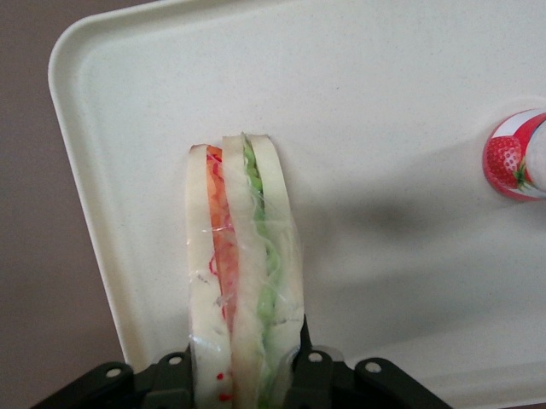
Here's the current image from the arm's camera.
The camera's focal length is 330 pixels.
**Question:** Guess how far point 415,340 is from the lens. In mm, please.
**Answer:** 209 mm

**Question:** Guess how far point 514,112 is from the lens. In mm, please.
**Answer:** 187 mm

**Question:** Guess how far point 257,244 is from the lens. In mm, please.
**Answer:** 133 mm

**Question:** Guess how far point 72,322 is from the lens. In mm, please.
**Answer:** 215 mm

**Question:** Guess how far point 476,292 is from the lens. In mm, please.
**Answer:** 203 mm

**Question:** Guess how far point 253,74 is from the lens. In mm, please.
**Answer:** 186 mm

**Question:** What is the distance between the camera and point 211,254, in mm?
**Answer:** 133 mm

